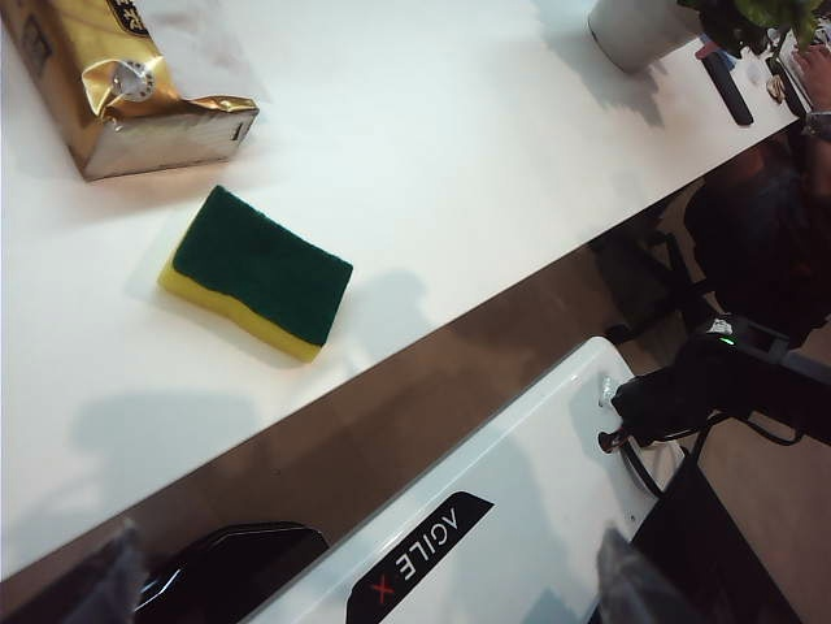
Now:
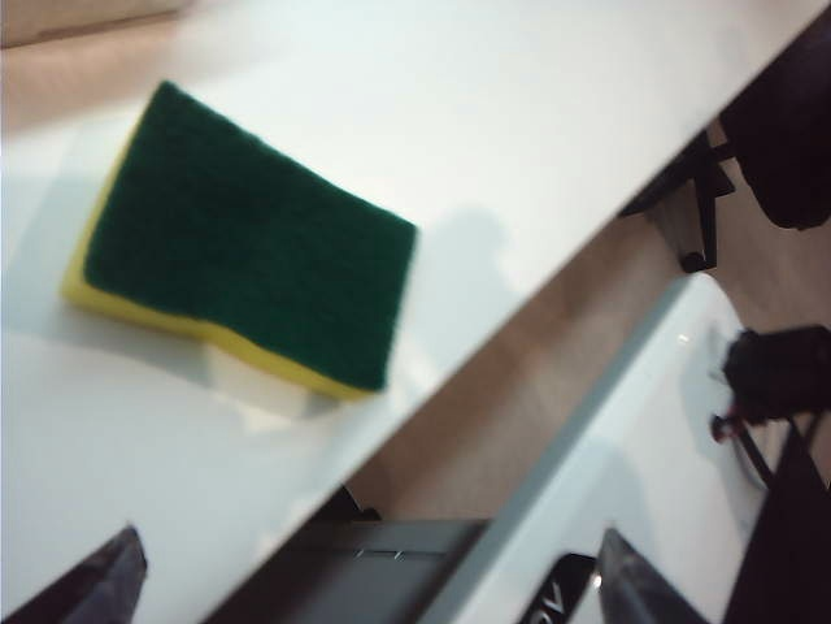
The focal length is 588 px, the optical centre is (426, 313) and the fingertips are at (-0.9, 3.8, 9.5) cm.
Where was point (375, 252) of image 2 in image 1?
[326, 276]
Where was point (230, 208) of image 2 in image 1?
[246, 245]
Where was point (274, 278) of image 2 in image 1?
[266, 281]
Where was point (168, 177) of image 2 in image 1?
[216, 227]
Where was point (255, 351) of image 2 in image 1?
[253, 317]
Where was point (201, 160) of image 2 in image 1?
[233, 221]
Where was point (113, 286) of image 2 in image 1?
[185, 271]
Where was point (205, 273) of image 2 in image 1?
[231, 273]
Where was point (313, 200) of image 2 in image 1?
[292, 247]
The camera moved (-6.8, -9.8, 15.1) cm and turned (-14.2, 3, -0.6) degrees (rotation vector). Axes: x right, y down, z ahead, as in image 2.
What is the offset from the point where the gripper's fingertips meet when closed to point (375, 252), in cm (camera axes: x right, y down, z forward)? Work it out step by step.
In image 1: (326, 276)
Lens distortion: small
With the camera's turn undone = (326, 276) rotated by (14.2, -3, 0.6) degrees = (289, 122)
Disparity in y = 122 - 252 = -130 px
Pixels from centre = 122 - 313 = -191 px
Depth = (focal length · move down - pixels from centre · move ahead) / disparity = (588 · (-9.8) - (-191) · 15.1) / (-130) = (-5762.4 - (-2884.1)) / (-130) = -2878.3 / (-130) = 22.1 cm
Right of the camera = (x - centre x) · depth / focal length = (375 - 426) · 22.1 / 588 = -1.9 cm
Down from the camera = (y - centre y) · depth / focal length = (252 - 313) · 22.1 / 588 = -2.3 cm
Offset = (right, down, depth) - fingertips = (-1.9, -2.3, 22.1) - (-0.9, 3.8, 9.5) = (-1.0, -6.1, 12.6) cm
Would the fingertips close on that exact spot? no
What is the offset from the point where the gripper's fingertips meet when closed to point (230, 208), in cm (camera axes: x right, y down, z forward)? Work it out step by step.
In image 1: (246, 245)
Lens distortion: small
With the camera's turn undone = (246, 245) rotated by (14.2, -3, 0.6) degrees = (200, 85)
Disparity in y = 85 - 208 = -123 px
Pixels from centre = 85 - 313 = -228 px
Depth = (focal length · move down - pixels from centre · move ahead) / disparity = (588 · (-9.8) - (-228) · 15.1) / (-123) = (-5762.4 - (-3442.8)) / (-123) = -2319.6 / (-123) = 18.9 cm
Right of the camera = (x - centre x) · depth / focal length = (230 - 426) · 18.9 / 588 = -6.3 cm
Down from the camera = (y - centre y) · depth / focal length = (208 - 313) · 18.9 / 588 = -3.4 cm
Offset = (right, down, depth) - fingertips = (-6.3, -3.4, 18.9) - (-0.9, 3.8, 9.5) = (-5.4, -7.2, 9.4) cm
Would the fingertips close on that exact spot? no
